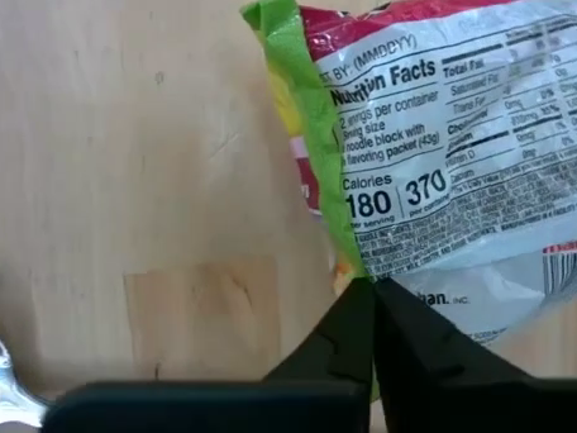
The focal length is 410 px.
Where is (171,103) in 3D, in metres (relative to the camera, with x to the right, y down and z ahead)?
(-0.031, -0.030, 0.113)

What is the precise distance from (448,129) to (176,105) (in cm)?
7.1

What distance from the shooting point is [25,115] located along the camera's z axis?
0.340ft

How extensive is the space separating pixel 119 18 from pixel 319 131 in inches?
2.31

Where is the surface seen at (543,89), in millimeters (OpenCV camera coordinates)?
(64, -32, 96)

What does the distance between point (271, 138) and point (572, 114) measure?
0.081m

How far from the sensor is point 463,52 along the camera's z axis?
91 millimetres

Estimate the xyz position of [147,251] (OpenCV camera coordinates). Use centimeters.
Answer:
(-3.8, 1.0, 11.6)

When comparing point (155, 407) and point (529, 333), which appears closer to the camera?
point (155, 407)

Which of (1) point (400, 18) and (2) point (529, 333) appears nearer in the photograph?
(1) point (400, 18)

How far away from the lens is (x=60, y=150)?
0.350ft

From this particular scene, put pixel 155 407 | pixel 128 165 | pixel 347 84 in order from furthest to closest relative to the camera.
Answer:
pixel 128 165 > pixel 347 84 > pixel 155 407

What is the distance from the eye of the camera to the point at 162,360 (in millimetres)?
121

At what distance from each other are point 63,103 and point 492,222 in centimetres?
10.8

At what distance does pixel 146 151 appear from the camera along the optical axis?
4.44 inches

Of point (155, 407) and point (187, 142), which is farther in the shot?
point (187, 142)

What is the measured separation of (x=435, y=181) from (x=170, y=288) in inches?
3.06

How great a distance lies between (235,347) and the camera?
12.8 centimetres

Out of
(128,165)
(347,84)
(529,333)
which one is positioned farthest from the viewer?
(529,333)

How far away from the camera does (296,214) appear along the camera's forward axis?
0.421 feet

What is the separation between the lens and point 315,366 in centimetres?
6.1

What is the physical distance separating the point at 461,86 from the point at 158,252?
8.9 cm

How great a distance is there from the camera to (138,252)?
11.5 cm
